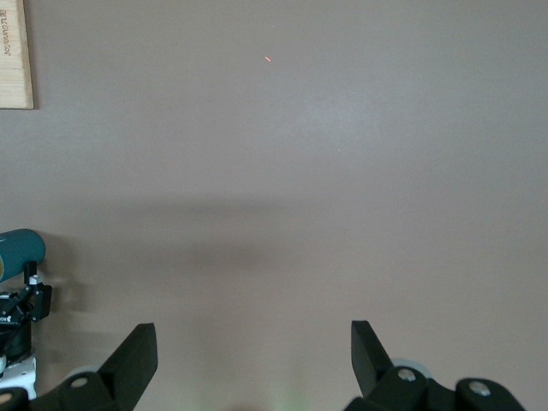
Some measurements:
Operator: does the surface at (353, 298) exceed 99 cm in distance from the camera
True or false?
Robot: False
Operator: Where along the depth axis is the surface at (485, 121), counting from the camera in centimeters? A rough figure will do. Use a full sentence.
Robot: The surface at (485, 121) has a depth from the camera of 56 cm.
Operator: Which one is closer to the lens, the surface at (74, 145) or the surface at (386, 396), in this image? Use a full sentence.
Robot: Weighing the surface at (74, 145) against the surface at (386, 396) for camera distance, the nearer is the surface at (386, 396).
